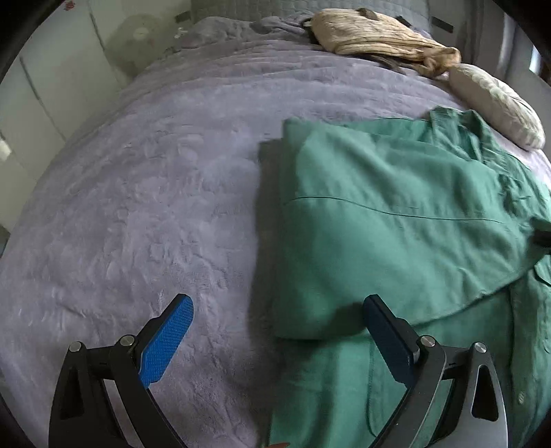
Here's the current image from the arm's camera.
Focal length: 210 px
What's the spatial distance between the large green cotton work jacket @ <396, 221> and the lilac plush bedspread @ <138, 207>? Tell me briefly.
Best guess: 21.2 centimetres.
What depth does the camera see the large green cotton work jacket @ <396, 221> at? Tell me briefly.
I'd estimate 13.5 centimetres.
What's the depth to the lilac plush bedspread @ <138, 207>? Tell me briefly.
That's 15.8 centimetres.
